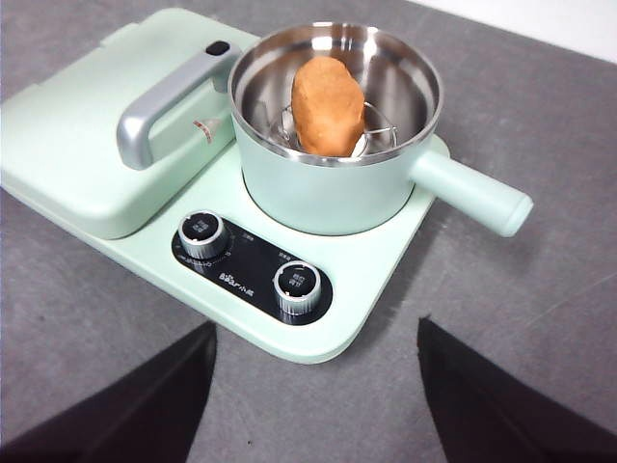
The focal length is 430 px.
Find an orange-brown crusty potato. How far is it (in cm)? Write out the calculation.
Location: (328, 105)
Endpoints: (291, 106), (364, 106)
Size in the image = 364 - 291 = 73 px
Physical size ≈ 5.4 cm
Depth = focal length * physical size / size in the image = 430 * 5.4 / 73 = 31.8 cm
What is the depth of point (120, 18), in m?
0.62
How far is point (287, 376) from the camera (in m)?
0.34
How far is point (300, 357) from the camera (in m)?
0.29
